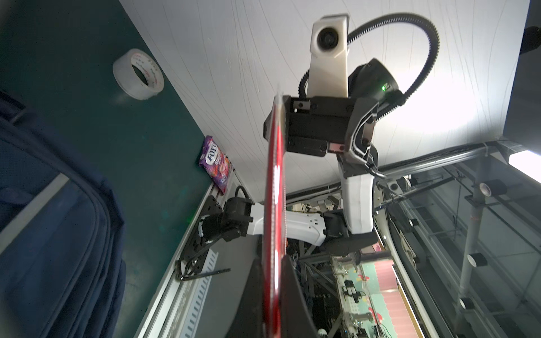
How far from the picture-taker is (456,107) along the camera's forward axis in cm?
56.9

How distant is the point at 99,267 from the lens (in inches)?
9.02

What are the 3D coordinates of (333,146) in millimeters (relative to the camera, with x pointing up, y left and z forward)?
(19, -79, 226)

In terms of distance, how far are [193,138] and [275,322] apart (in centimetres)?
58.7

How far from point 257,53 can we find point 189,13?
20.0 centimetres

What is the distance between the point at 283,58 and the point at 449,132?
1.905ft

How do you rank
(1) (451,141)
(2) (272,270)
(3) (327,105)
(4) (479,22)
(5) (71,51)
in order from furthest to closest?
(1) (451,141), (4) (479,22), (5) (71,51), (3) (327,105), (2) (272,270)

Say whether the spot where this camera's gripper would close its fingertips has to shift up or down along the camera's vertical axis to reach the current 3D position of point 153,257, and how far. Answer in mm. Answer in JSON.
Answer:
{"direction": "down", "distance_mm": 122}

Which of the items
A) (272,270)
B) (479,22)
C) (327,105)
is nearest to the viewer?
(272,270)

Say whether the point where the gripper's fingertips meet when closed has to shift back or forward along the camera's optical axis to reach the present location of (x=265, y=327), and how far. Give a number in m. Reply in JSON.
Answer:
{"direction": "back", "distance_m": 0.026}

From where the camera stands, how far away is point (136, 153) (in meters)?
0.396

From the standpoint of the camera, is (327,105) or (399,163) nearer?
(327,105)

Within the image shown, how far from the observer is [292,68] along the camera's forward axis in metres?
0.551

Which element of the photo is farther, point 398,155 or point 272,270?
point 398,155

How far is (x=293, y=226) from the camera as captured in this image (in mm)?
478

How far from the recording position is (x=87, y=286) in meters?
0.210

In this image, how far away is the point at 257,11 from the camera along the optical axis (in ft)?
1.598

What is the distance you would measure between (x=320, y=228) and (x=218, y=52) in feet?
1.760

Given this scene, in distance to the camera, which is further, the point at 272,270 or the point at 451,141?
the point at 451,141

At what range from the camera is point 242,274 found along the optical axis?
63.4 centimetres

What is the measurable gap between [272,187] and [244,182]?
727 millimetres

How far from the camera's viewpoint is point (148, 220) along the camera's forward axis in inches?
14.98

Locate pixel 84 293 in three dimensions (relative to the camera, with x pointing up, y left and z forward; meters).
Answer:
(-0.134, 0.201, 0.207)

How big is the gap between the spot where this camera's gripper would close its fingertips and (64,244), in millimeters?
228

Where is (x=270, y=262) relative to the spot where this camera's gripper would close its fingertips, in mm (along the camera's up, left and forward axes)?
(13, -2, -16)

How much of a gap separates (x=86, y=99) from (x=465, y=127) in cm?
98.9

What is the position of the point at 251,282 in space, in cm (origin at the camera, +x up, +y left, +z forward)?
(-4.4, 0.6, 7.5)
